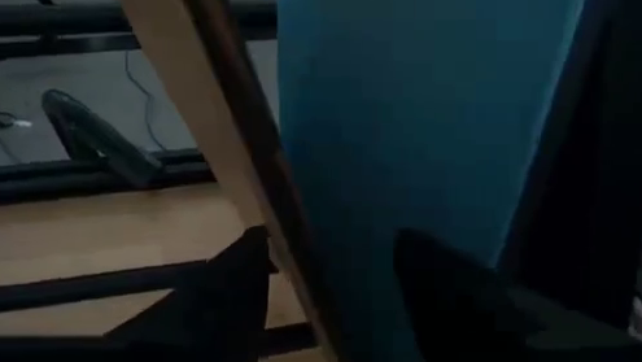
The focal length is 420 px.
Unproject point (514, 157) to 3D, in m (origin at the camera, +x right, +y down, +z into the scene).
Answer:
(0.039, -0.005, 0.088)

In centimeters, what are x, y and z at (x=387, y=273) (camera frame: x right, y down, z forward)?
(1.9, 2.6, 12.2)

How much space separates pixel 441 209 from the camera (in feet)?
0.340

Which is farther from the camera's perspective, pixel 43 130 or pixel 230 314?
pixel 43 130

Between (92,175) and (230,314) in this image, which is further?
(92,175)

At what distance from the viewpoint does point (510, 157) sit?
8.8cm

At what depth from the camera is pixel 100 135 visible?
11.07 inches

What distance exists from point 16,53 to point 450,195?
1586 millimetres

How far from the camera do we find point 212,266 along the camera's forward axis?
8.0 cm

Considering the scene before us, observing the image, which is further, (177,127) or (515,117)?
(177,127)

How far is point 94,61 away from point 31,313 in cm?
135.5

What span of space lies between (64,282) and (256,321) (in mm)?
221

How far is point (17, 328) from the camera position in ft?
0.746

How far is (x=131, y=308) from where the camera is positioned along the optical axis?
0.250 m

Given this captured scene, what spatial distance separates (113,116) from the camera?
126.4 centimetres

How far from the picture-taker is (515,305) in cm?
6.8

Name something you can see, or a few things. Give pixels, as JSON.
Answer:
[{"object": "flat blue cover", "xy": [432, 118]}]

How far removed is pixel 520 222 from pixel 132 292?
9.20 inches
